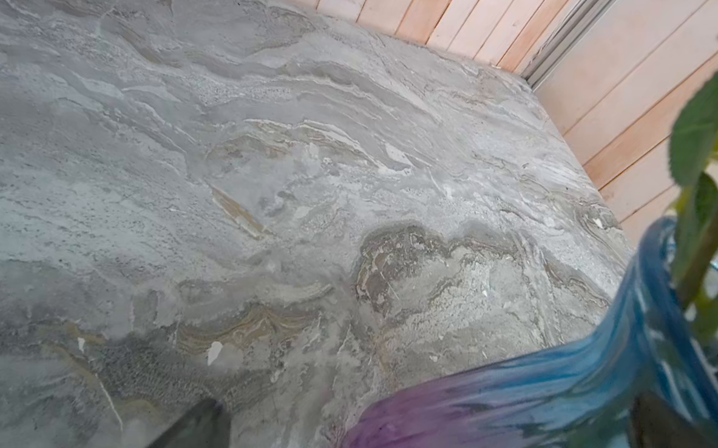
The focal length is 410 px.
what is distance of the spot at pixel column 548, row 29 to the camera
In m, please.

0.721 metres

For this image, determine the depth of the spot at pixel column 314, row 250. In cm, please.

32.8 centimetres

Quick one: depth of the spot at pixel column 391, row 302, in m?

0.335 metres

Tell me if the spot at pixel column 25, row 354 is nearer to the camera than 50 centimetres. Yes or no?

Yes

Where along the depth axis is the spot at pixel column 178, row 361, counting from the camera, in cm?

25.4 centimetres

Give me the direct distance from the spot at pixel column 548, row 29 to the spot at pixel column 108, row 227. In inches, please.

30.3 inches

